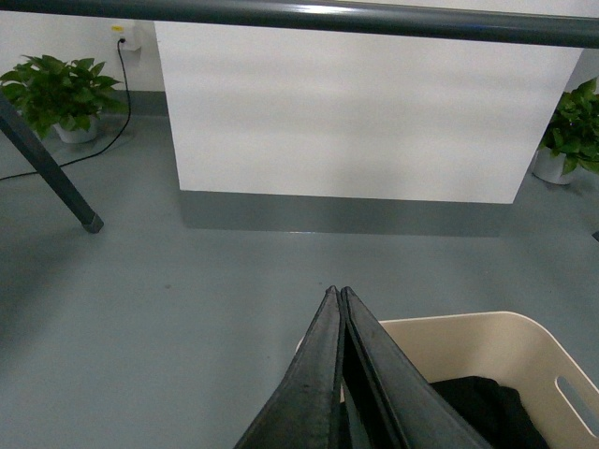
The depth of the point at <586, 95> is 129 centimeters.
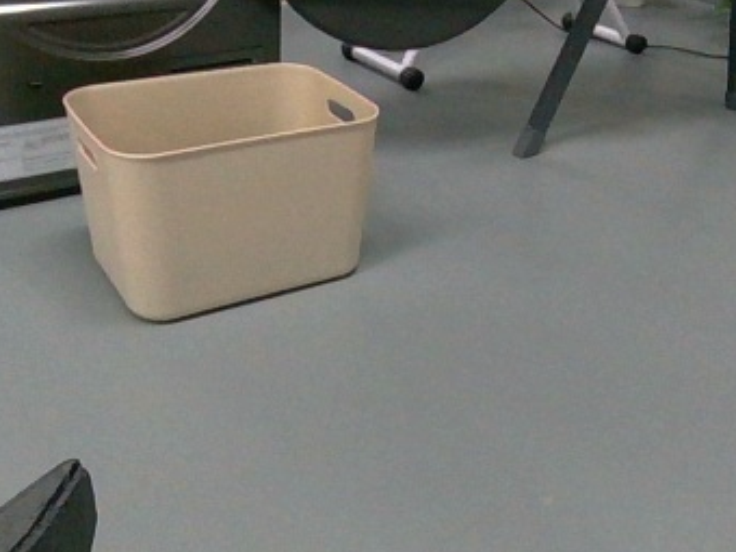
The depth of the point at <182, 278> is 111 centimeters.
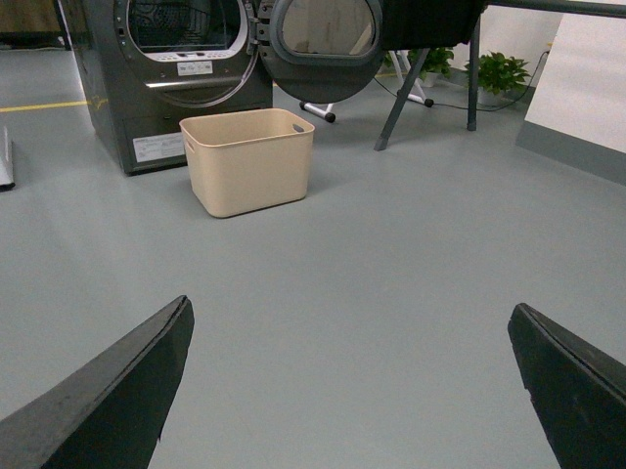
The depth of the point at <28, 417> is 6 centimeters.
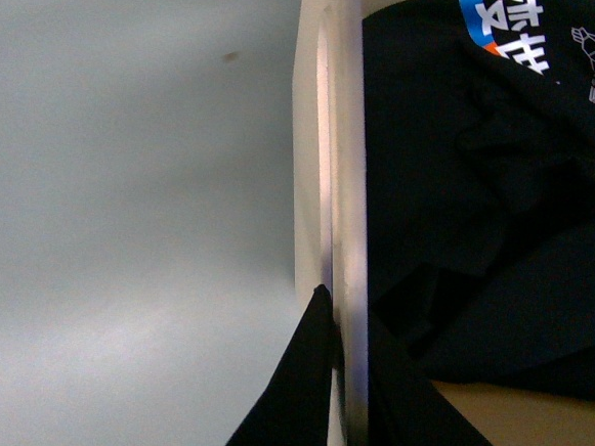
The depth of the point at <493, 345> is 23 centimeters.
